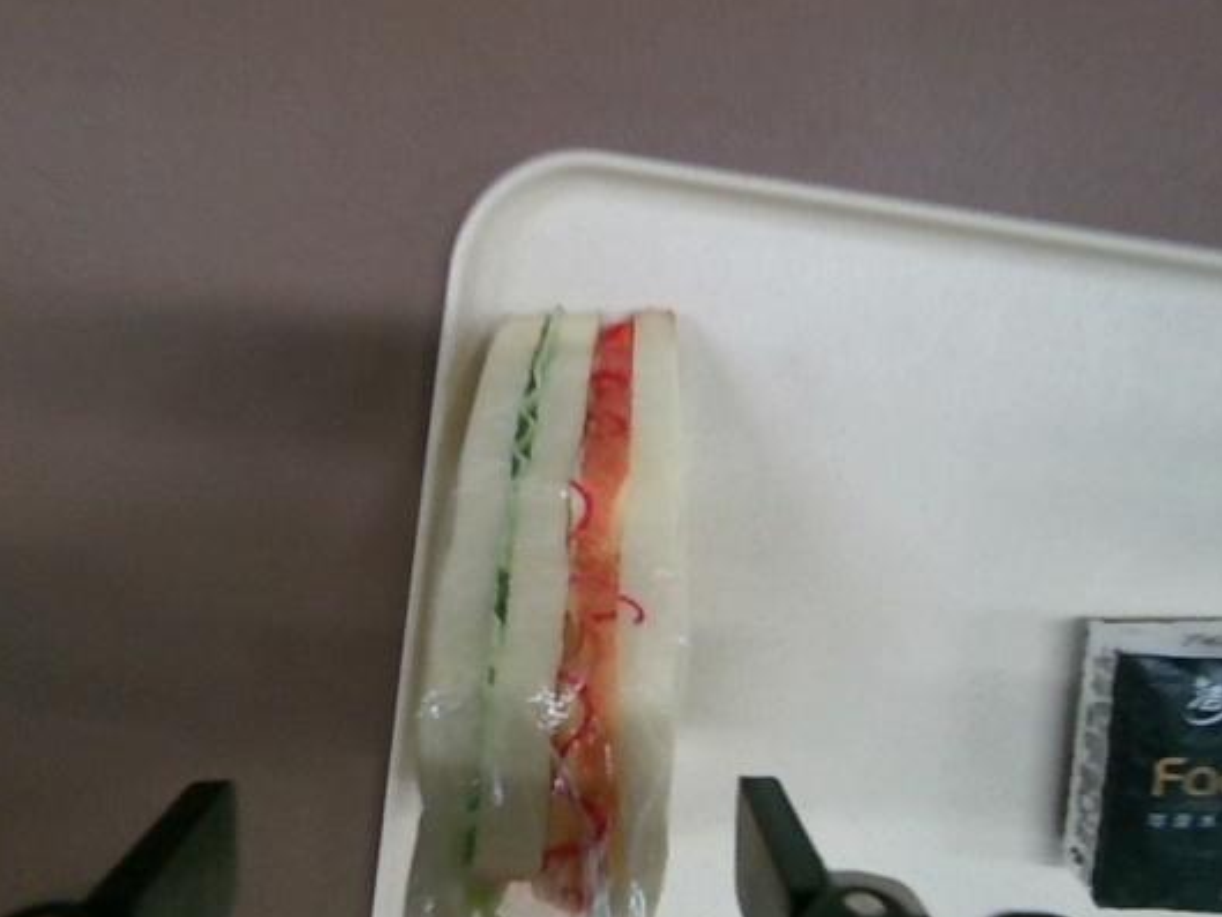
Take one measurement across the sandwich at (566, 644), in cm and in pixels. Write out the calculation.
True size: about 5.0 cm
Edges: (430, 633), (685, 655)
Apparent size = sqrt((685 - 430)^2 + (655 - 633)^2) = 256 px
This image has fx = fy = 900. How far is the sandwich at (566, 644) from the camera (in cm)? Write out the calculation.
Depth = focal length * true size / apparent size = 900 * 5.0 / 256 = 17.6 cm
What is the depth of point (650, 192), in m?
0.24
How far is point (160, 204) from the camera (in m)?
0.25
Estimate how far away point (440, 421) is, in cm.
25.1
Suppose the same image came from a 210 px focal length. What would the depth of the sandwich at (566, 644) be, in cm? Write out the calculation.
Depth = focal length * true size / apparent size = 210 * 5.0 / 256 = 4.1 cm
